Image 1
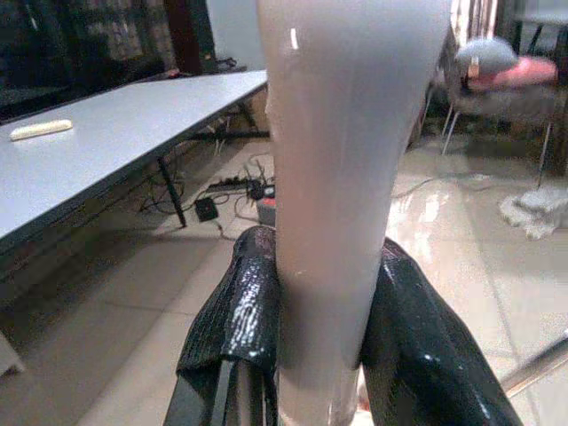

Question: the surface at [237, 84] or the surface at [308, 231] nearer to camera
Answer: The surface at [308, 231].

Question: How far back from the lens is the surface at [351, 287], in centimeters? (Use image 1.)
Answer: 6.7 cm.

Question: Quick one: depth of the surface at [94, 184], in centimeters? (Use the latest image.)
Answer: 52.9 cm.

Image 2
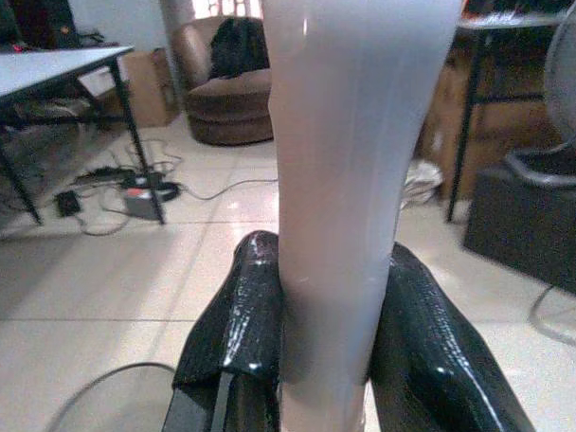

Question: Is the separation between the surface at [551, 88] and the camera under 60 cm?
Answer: No.

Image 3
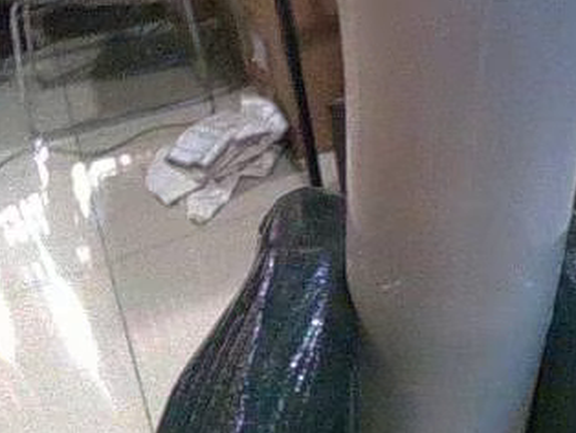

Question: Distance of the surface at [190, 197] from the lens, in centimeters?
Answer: 147.9 cm.

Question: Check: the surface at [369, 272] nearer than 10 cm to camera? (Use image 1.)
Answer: Yes.

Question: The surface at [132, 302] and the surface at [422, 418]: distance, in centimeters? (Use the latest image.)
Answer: 123.4 cm.

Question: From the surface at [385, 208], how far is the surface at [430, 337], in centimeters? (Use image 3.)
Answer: 1.3 cm.

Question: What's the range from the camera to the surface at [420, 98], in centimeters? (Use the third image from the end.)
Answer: 6.4 cm.

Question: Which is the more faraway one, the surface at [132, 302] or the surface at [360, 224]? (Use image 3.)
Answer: The surface at [132, 302].

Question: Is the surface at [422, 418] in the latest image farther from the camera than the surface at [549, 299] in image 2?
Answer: No.

